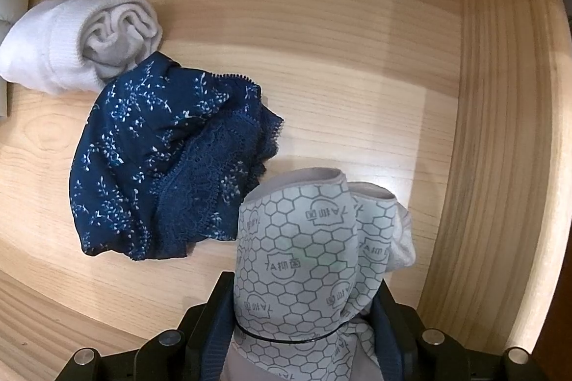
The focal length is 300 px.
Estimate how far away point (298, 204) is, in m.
0.09
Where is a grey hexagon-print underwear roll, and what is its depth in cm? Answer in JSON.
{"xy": [314, 238], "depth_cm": 8.9}
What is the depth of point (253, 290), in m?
0.09
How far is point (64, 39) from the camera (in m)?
0.09
